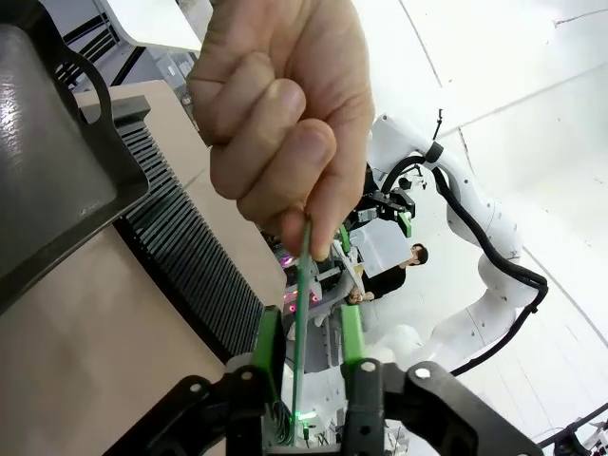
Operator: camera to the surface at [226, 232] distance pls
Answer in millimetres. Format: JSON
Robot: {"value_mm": 690}
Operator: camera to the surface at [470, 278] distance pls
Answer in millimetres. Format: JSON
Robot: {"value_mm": 3394}
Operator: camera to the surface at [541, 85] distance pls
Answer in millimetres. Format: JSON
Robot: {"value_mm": 3214}
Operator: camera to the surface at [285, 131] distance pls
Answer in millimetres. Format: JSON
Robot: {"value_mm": 143}
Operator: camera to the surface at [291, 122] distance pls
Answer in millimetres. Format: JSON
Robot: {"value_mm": 142}
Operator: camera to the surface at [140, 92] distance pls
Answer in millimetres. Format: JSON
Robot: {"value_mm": 565}
